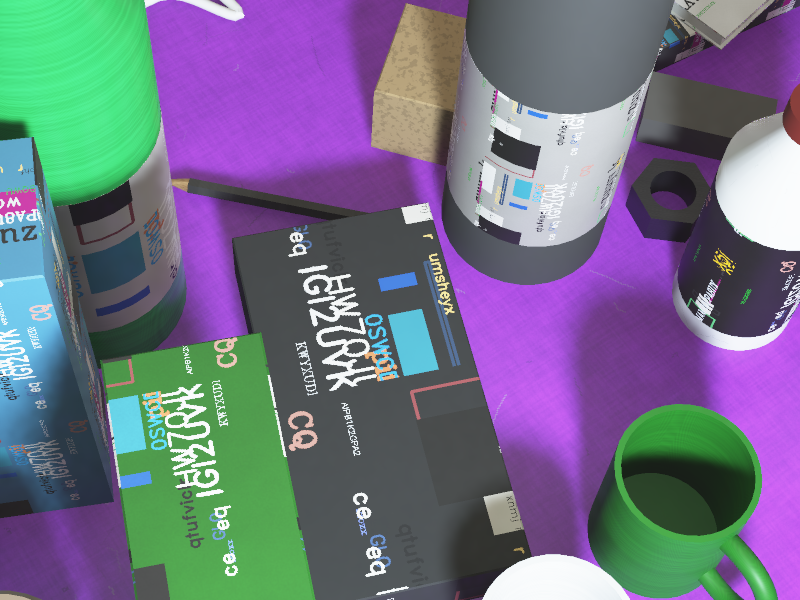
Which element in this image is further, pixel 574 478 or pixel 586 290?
pixel 586 290

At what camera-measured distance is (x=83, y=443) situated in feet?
2.281

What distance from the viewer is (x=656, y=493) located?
772 millimetres

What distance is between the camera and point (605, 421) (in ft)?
2.604

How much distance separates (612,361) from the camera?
31.89 inches

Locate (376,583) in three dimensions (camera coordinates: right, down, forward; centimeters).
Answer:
(-1.1, 12.8, 70.9)

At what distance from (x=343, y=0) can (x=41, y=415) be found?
1.165 ft

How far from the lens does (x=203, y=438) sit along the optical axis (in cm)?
54.5

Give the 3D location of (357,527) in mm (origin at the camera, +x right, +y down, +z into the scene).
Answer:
(-19, 104, 721)

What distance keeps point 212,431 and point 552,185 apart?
0.260m

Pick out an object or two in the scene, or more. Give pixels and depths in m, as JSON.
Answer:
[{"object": "box", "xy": [419, 85], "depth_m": 0.822}, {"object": "pencil", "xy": [263, 199], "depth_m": 0.837}]

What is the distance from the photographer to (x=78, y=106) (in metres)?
0.605

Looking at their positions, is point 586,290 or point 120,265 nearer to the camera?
point 120,265

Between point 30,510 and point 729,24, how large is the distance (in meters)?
0.457

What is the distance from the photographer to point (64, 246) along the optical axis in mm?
687

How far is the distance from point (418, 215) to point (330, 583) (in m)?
0.199

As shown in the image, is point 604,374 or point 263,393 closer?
point 263,393

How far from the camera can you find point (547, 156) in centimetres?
72.2
